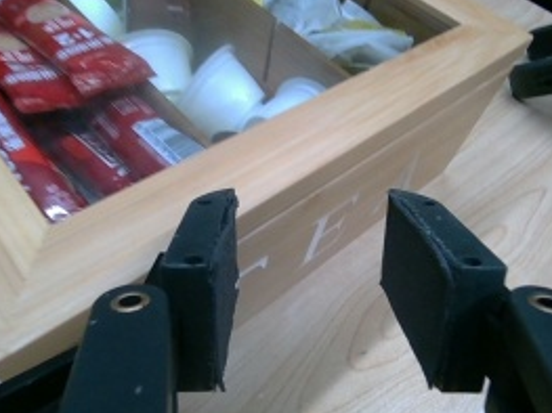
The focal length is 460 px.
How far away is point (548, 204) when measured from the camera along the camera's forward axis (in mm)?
269

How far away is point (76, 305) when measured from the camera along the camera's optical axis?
95mm

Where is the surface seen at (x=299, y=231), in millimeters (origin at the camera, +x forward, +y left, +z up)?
(159, -8, -9)

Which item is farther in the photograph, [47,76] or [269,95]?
[269,95]

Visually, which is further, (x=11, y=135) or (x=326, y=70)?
(x=326, y=70)

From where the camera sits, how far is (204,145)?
14.9cm

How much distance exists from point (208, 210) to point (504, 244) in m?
0.207

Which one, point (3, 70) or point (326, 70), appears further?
point (326, 70)

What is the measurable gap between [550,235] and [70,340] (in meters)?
0.251

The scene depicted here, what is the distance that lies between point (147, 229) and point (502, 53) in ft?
0.535

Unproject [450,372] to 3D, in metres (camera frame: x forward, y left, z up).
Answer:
(0.080, -0.030, -0.029)

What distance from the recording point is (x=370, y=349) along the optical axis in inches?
7.71

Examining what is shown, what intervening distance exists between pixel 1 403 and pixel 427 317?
6.9 centimetres

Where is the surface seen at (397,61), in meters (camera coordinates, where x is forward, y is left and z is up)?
(0.170, -0.045, 0.054)

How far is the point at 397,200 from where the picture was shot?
0.098 m

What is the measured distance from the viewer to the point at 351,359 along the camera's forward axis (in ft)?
0.628

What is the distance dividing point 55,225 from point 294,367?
0.382 ft

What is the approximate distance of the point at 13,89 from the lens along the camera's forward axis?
143mm

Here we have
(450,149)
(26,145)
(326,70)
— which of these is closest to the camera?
(26,145)

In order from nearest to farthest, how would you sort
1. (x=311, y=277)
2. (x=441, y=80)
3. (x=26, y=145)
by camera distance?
(x=26, y=145) → (x=441, y=80) → (x=311, y=277)

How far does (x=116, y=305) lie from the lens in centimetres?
6.8

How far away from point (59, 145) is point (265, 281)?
0.089 m

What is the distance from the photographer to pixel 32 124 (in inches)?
5.59
